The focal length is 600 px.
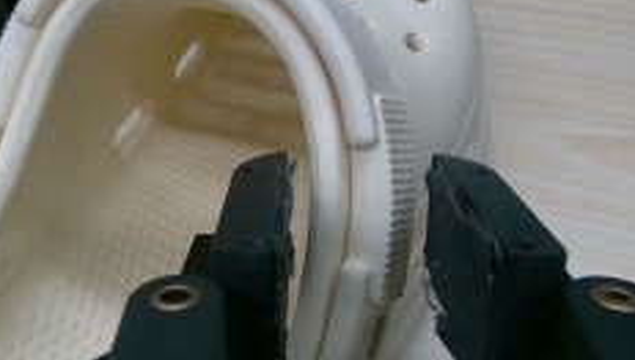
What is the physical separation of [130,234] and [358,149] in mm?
97

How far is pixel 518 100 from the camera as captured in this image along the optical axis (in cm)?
23.4

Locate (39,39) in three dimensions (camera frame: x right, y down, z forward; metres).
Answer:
(-0.055, -0.028, 0.115)

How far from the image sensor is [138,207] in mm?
171

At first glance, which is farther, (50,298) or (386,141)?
(50,298)

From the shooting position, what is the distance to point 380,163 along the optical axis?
9.4cm

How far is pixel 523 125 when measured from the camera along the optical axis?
0.742 feet

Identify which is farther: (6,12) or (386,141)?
(6,12)

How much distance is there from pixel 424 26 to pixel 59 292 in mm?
119

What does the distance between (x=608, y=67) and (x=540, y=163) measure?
65 millimetres

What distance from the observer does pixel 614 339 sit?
6.1 centimetres

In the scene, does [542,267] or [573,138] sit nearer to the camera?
[542,267]

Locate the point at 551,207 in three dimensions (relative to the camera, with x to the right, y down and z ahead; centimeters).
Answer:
(7.9, 0.9, 20.4)

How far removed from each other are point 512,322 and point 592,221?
14.5cm

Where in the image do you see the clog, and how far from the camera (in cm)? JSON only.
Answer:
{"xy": [180, 166], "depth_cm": 17.6}

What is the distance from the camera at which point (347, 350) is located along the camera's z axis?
95 millimetres

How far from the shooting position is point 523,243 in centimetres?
7.4

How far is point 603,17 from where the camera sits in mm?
265
